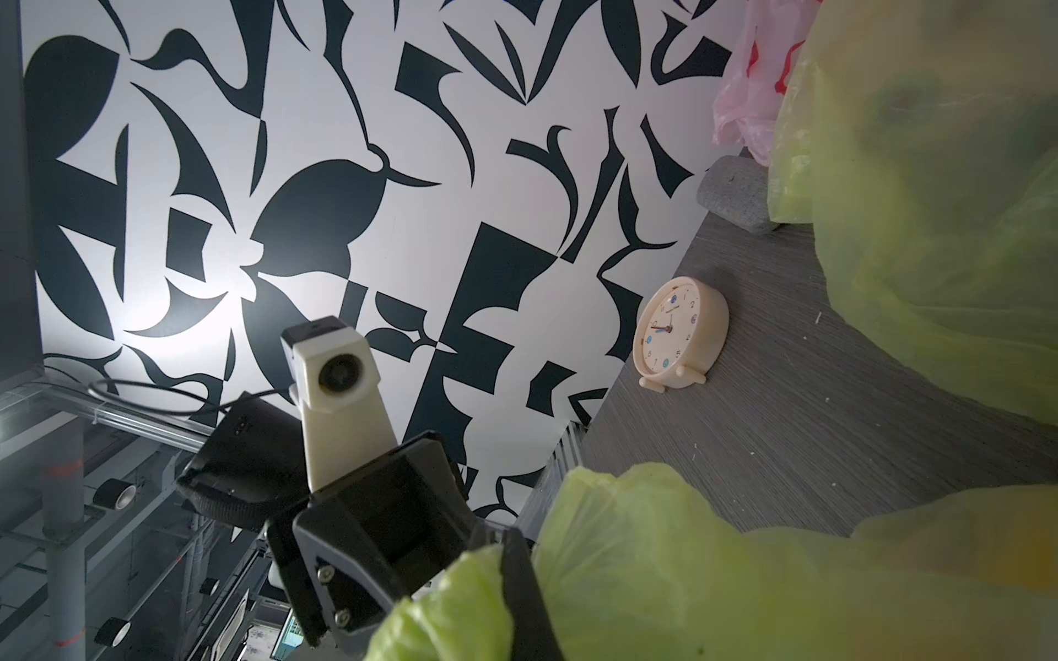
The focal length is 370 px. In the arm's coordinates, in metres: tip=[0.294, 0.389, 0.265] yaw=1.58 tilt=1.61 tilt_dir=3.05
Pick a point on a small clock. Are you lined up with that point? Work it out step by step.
Small clock: at (681, 331)
Spot straight below the gripper: below the picture
Offset right in the picture ~ 0.021 m
Offset up in the picture ~ 0.324 m
Picture right, in the arm's axes = (cos(yaw), sin(yaw)) = (cos(1.58), sin(1.58)) = (-0.009, 1.000)
Picture up, in the arm's axes = (-sin(yaw), cos(yaw)) = (-1.000, -0.009)
Move = offset right * picture right + offset up * picture up = 0.021 * (-0.009, 1.000) + 0.324 * (-1.000, -0.009) = (-0.324, 0.018) m
Goal = tip + move = (0.294, 0.389) + (-0.324, 0.018) = (-0.030, 0.407) m
Length of the move = sqrt((-0.324)**2 + 0.018**2) = 0.324 m
Lined up (within 0.02 m)? 0.324 >= 0.02, so no
